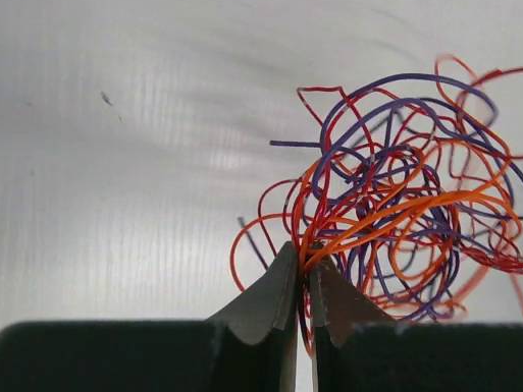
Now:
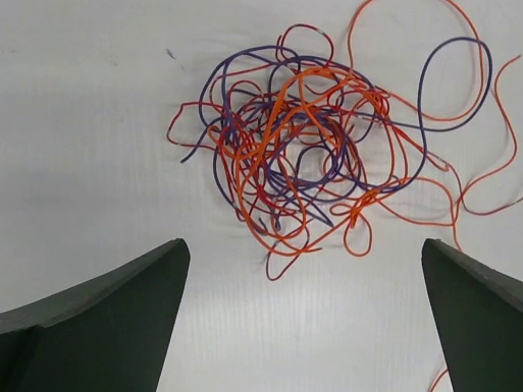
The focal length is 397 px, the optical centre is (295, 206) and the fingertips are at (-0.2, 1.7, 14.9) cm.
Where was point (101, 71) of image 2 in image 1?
[7, 113]
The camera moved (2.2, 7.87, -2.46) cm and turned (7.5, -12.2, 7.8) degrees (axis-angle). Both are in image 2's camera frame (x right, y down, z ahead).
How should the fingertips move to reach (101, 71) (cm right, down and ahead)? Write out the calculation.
Match in image 1: (7, 113)
Lens distortion: small
With the camera's turn undone = (7, 113) rotated by (-7.5, 12.2, -7.8) degrees = (118, 203)
Disparity in y = 203 − 71 = 132 px
Pixels from centre = 203 − 206 = -3 px
Depth = (focal length × move down − pixels from centre × move ahead) ÷ disparity = (397 × 7.87 − (-3) × (-2.46)) ÷ 132 = (3124.39 − 7.38) ÷ 132 = 3117.01 ÷ 132 = 23.6 cm
Right of the camera = (x − centre x) × depth ÷ focal length = (101 − 295) × 23.6 ÷ 397 = -11.5 cm
Down from the camera = (y − centre y) × depth ÷ focal length = (71 − 206) × 23.6 ÷ 397 = -8.0 cm
Offset = (right, down, depth) − fingertips = (-11.5, -8.0, 23.6) − (-0.2, 1.7, 14.9) = (-11.3, -9.7, 8.7) cm
Between the fingers? no
